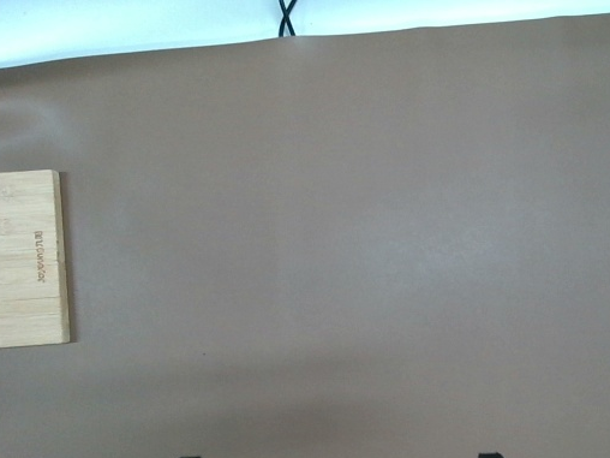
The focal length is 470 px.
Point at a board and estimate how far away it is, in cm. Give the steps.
Pixel: (28, 311)
Opposite edges: (18, 172), (28, 344)
Size in the image = √((28 − 18)² + (344 − 172)²) = 172 px
Physical size ≈ 23.4 cm
Depth = focal length × physical size ÷ size in the image = 470 × 23.4 ÷ 172 = 63.9 cm
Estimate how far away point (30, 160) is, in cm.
64.2
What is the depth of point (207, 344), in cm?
64.0
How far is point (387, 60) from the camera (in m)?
0.640
